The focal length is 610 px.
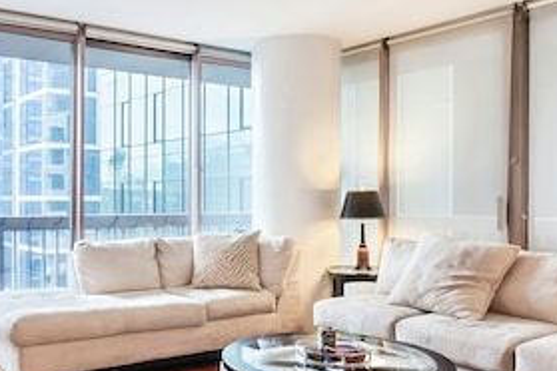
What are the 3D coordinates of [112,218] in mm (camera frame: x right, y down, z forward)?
(-1469, 292, 5222)

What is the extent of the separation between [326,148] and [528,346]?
2.63 meters

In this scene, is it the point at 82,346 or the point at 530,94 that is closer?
the point at 82,346

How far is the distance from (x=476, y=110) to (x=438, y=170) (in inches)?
20.6

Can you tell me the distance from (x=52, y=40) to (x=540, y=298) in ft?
12.7

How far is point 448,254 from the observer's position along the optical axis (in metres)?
3.93

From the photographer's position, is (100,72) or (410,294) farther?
(100,72)

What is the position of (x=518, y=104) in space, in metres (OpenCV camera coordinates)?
(1.61, -0.55, 4.56)

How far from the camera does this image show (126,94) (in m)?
5.31

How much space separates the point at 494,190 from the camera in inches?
184

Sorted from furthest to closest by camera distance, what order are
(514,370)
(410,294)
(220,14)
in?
(220,14)
(410,294)
(514,370)

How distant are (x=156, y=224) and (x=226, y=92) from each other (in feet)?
4.77

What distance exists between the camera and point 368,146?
552cm

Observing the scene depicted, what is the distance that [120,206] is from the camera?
207 inches

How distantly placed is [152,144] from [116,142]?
15.9 inches

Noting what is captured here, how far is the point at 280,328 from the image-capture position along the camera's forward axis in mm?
4571

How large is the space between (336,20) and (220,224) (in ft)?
7.03

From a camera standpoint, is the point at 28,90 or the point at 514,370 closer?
the point at 514,370

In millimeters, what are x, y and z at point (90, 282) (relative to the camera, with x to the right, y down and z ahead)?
(-1324, 682, 4125)

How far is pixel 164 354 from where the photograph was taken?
381 centimetres

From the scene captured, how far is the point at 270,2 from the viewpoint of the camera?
4400 millimetres

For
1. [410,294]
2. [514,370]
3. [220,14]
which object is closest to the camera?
[514,370]

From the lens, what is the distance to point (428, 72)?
5123 millimetres
